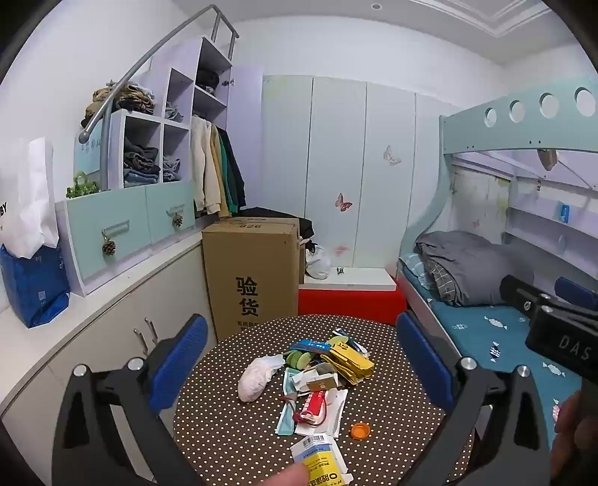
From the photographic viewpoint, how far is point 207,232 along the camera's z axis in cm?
101.3

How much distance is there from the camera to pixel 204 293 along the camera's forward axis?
1098 millimetres

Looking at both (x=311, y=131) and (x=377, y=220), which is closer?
(x=311, y=131)

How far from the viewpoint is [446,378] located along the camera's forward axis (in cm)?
6.1

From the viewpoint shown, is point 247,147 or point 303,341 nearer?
point 303,341

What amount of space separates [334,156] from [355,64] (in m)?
0.807

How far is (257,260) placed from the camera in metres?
1.042

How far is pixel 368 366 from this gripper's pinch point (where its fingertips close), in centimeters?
33.0

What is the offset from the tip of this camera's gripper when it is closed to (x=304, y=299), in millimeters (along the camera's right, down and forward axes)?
(22, 290, 1347)

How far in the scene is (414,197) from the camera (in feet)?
5.201

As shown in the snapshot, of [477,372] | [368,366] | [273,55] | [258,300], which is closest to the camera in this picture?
[477,372]

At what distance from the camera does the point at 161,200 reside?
0.834 m

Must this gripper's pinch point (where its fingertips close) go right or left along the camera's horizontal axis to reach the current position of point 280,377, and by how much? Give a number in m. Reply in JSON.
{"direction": "left", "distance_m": 0.040}

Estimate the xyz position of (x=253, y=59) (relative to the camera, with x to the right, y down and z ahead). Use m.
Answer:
(-0.371, -1.499, 1.321)

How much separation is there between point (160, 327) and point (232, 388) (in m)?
0.532

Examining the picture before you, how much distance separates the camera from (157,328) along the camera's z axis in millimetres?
702

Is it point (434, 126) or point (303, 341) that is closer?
point (303, 341)

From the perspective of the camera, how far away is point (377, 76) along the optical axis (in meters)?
1.317

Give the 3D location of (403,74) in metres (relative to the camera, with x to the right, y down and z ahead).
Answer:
(0.805, -1.375, 1.284)

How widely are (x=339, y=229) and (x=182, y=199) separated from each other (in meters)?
1.130

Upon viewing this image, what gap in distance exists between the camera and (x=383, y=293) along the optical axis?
145.8cm

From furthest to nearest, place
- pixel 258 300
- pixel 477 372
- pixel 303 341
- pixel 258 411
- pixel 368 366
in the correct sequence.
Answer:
pixel 258 300
pixel 303 341
pixel 368 366
pixel 258 411
pixel 477 372

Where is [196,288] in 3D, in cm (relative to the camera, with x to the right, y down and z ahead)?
(-50.3, 18.4, 101.4)

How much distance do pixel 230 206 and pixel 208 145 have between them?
37.0 centimetres

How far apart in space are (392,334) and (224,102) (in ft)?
5.628

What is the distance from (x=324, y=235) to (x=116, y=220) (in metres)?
1.397

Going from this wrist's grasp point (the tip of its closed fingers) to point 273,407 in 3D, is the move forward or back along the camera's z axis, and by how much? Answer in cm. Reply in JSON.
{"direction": "forward", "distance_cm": 20.2}
